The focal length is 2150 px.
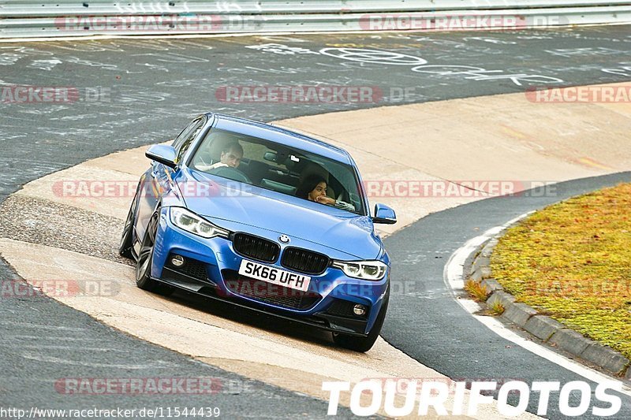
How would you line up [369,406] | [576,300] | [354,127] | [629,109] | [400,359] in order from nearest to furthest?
[369,406] < [400,359] < [576,300] < [354,127] < [629,109]

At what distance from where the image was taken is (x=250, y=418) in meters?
11.8

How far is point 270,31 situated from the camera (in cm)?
5431

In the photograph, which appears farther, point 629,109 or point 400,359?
point 629,109

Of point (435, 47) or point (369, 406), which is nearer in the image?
point (369, 406)

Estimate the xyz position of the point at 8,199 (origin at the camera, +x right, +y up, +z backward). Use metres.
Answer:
(-3.37, 0.11, -23.55)

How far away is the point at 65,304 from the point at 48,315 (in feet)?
2.26

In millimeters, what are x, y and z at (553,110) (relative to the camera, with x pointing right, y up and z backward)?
(5239, 2189, -47344)

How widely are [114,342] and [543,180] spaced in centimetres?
2504

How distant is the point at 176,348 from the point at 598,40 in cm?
5132

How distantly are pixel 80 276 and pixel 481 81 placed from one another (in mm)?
33579

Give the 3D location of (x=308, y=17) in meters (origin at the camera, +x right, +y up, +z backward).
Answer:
(-0.17, 5.00, -55.87)

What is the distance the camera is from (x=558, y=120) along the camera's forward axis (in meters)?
46.1

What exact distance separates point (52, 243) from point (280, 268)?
166 inches

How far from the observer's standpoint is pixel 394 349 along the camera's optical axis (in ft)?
58.5

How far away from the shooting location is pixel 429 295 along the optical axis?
22.8 metres

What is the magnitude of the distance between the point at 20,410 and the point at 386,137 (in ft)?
92.6

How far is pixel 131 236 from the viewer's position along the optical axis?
20156mm

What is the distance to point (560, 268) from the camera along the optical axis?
24.5 meters

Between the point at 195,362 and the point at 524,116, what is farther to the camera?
the point at 524,116

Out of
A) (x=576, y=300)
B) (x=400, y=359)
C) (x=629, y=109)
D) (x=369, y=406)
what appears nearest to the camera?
(x=369, y=406)

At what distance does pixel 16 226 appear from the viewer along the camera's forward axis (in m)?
20.7

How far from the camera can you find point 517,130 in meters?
43.7
